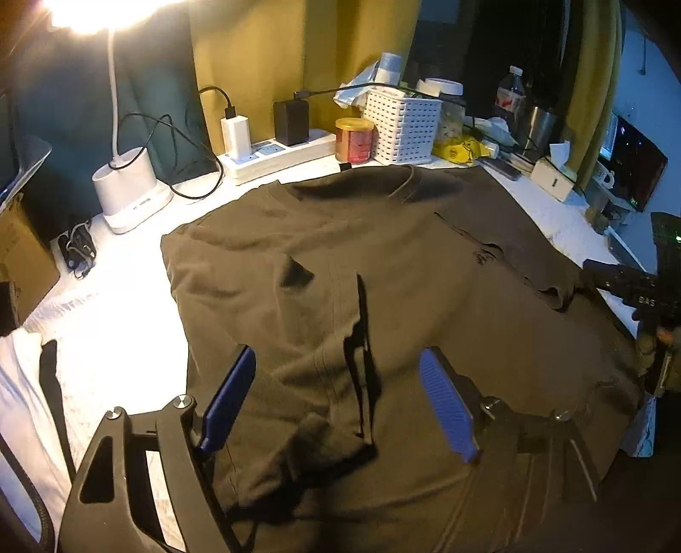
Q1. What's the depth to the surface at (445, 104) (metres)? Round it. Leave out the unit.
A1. 0.32

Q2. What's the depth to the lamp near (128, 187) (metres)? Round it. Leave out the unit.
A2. 0.25

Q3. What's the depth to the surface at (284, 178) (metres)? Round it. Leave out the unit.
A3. 0.33

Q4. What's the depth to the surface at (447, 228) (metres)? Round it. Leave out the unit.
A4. 0.27

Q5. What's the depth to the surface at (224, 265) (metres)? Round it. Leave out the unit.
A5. 0.21

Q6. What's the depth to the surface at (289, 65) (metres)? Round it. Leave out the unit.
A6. 0.27

